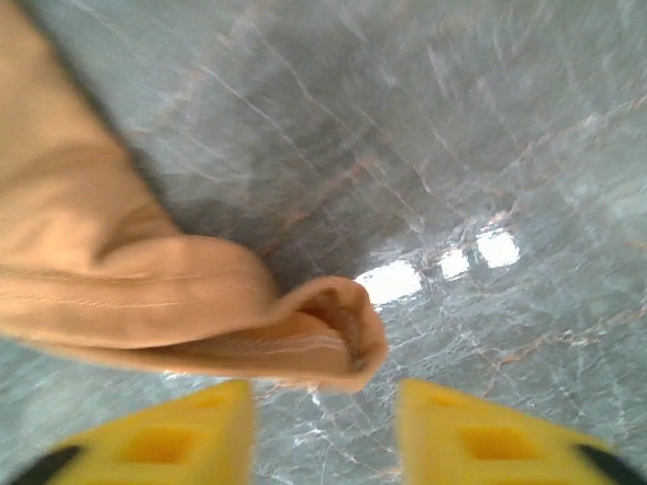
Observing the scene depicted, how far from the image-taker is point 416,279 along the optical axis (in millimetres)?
136

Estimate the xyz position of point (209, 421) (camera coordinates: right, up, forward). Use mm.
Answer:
(-19, -30, 71)

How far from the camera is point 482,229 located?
0.129m

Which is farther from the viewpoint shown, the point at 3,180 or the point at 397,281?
the point at 397,281

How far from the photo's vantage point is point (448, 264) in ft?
0.438

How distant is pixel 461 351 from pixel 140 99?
127mm

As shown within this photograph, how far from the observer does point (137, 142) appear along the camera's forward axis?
122mm

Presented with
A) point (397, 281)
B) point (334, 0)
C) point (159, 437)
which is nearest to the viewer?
point (159, 437)

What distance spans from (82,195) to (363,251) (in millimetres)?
79

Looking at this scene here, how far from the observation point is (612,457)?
61 mm

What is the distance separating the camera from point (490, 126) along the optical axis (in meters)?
0.118

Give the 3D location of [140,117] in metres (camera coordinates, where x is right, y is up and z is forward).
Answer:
(-0.051, 0.035, 0.119)

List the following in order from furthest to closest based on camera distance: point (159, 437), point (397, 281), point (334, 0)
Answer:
point (397, 281) > point (334, 0) > point (159, 437)

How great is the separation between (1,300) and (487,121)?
139 mm

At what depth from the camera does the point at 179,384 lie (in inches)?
6.06

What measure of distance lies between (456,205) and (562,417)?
3.63 inches

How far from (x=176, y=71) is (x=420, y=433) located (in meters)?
0.105

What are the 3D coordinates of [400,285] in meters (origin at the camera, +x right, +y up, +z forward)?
(0.024, -0.014, 0.137)

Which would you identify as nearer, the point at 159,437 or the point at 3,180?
the point at 159,437

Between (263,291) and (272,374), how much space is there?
24 mm

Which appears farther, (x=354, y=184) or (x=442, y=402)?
(x=354, y=184)

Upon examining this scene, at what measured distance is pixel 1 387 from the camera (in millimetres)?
157

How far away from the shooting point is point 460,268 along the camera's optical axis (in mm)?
134
